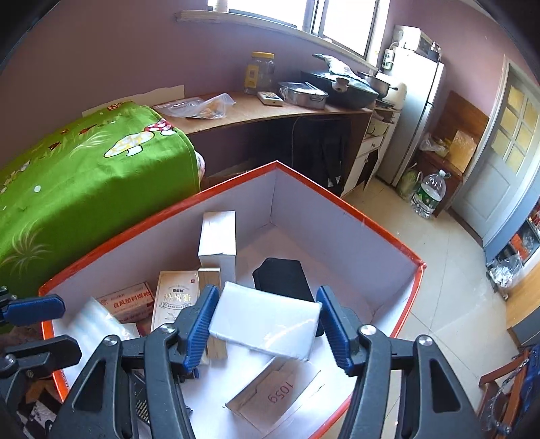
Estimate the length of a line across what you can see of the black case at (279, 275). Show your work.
Physical size ~ 6.4 cm
Edges: (254, 270), (307, 281)
Size in pixels = sqrt((307 - 254)**2 + (281 - 270)**2) = 54 px
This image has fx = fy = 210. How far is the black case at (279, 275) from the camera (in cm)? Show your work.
Distance = focal length * physical size / size in pixels = 210 * 6.4 / 54 = 24.9 cm
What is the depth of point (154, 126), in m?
0.21
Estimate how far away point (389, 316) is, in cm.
17.7
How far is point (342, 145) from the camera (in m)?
0.83
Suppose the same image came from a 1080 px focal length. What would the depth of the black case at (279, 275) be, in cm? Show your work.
Distance = focal length * physical size / size in pixels = 1080 * 6.4 / 54 = 128.0 cm
